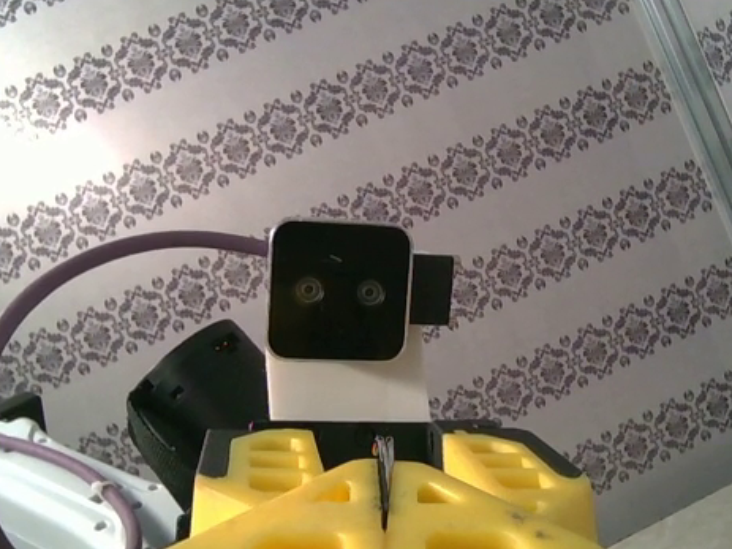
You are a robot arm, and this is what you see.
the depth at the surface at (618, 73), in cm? 75.8
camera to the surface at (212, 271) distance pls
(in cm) 74.0
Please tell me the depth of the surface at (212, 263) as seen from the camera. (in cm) 74.0
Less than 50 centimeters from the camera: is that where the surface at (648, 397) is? no
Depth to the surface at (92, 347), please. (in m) 0.736
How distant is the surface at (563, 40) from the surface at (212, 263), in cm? 50.7
